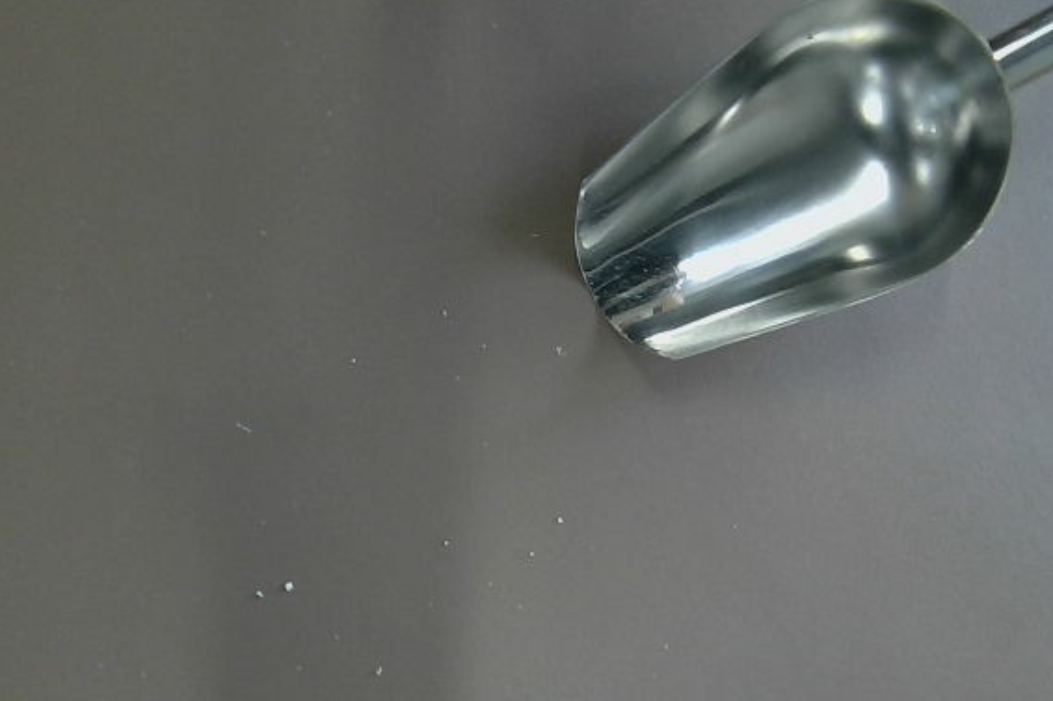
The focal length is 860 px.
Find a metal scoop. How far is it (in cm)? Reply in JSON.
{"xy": [797, 160], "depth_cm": 29.8}
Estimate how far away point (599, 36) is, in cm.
31.9
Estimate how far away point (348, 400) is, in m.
0.319
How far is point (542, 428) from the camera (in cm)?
32.2
